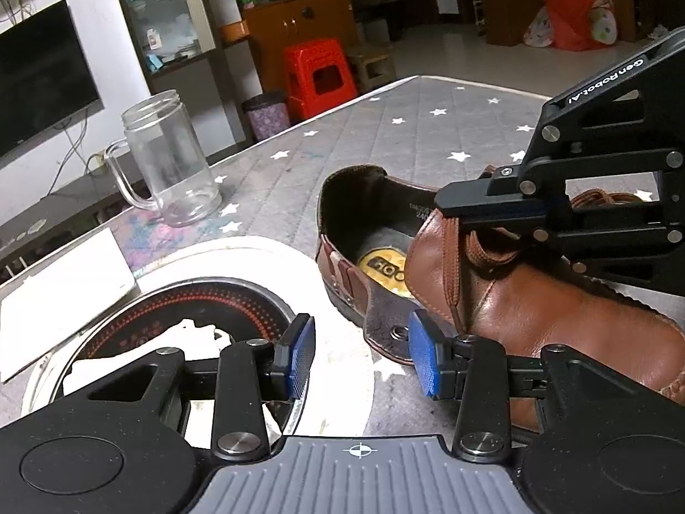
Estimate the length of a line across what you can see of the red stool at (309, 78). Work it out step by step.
Actual span ≈ 37.8 cm
Edges: (287, 87), (348, 65)
Span in pixels = √((348 − 287)² + (87 − 65)²) = 65 px
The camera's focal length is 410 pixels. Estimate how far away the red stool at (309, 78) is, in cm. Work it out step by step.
Distance = focal length × actual span / span in pixels = 410 × 37.8 / 65 = 238.4 cm
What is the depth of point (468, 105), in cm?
52.4
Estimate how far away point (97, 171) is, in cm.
184.5
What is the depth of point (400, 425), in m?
0.196
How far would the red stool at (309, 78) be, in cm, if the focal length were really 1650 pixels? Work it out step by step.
Distance = focal length × actual span / span in pixels = 1650 × 37.8 / 65 = 959.5 cm
